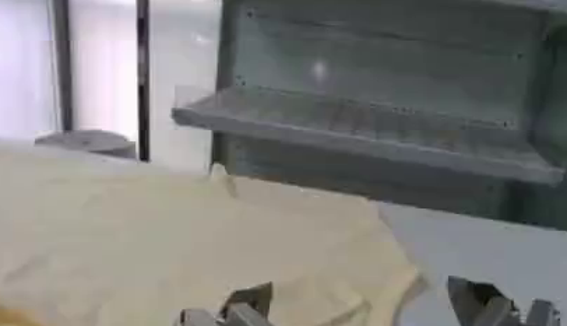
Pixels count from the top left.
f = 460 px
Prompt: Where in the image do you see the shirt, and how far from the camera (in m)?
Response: 109,265, 0.34 m

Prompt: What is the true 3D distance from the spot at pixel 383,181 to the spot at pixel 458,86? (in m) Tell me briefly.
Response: Going straight from the spot at pixel 383,181 to the spot at pixel 458,86 covers 0.35 m.

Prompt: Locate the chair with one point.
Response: There isn't a chair in this view.

